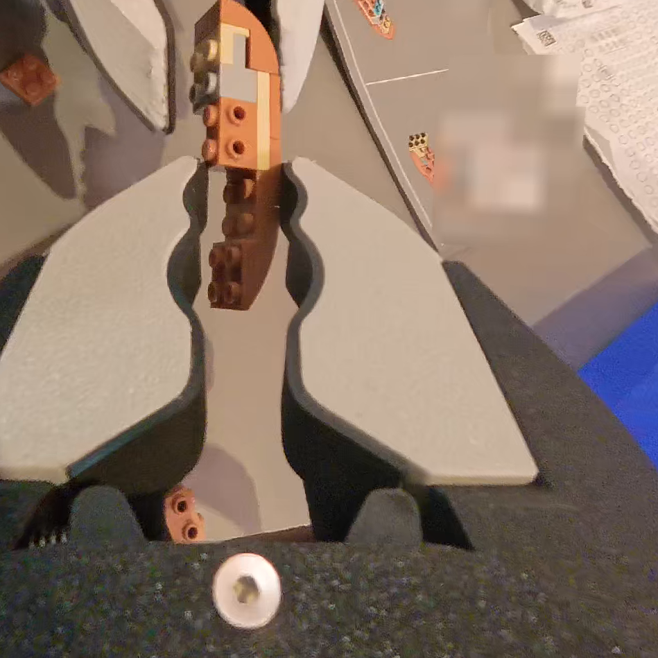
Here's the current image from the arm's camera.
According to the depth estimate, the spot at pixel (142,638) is 2.0 inches from the camera.
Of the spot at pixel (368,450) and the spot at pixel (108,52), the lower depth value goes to the spot at pixel (368,450).
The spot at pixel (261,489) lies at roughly 8.2 inches from the camera.
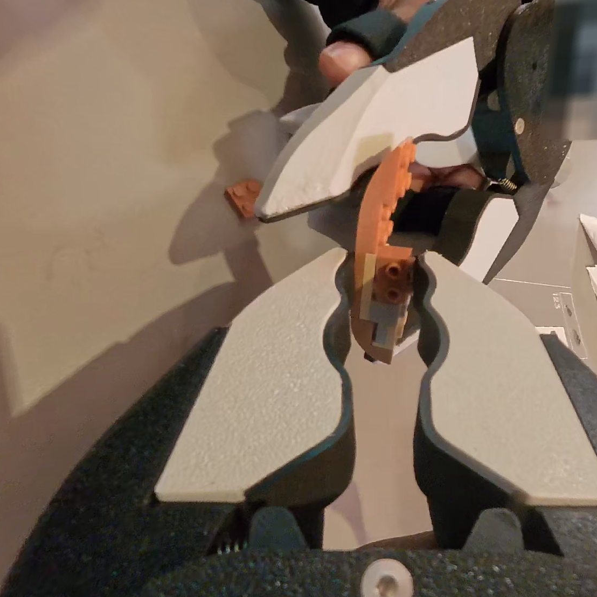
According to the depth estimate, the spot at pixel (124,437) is 3.1 inches from the camera.
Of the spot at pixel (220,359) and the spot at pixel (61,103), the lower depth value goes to the spot at pixel (220,359).
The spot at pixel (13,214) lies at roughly 6.9 inches from the camera.
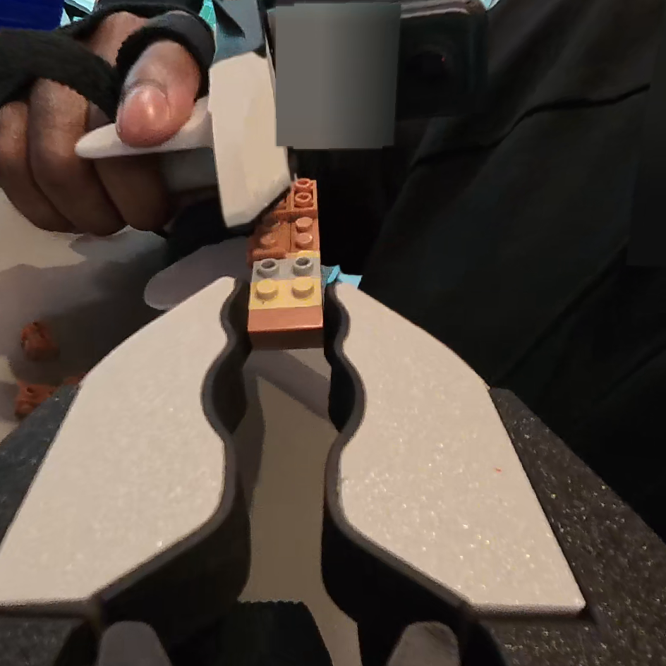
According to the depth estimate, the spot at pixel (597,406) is 9.6 inches from the camera.
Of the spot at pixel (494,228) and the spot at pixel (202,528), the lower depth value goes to the spot at pixel (202,528).
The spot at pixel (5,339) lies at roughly 9.2 inches from the camera.
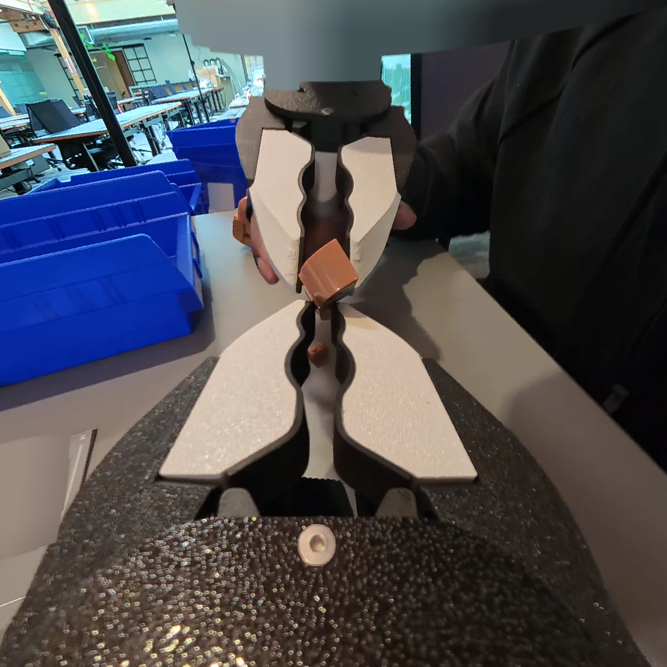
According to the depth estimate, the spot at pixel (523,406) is 8.1 inches from the camera.
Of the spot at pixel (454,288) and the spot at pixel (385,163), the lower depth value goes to the spot at pixel (385,163).
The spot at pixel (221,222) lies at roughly 19.6 inches from the camera.
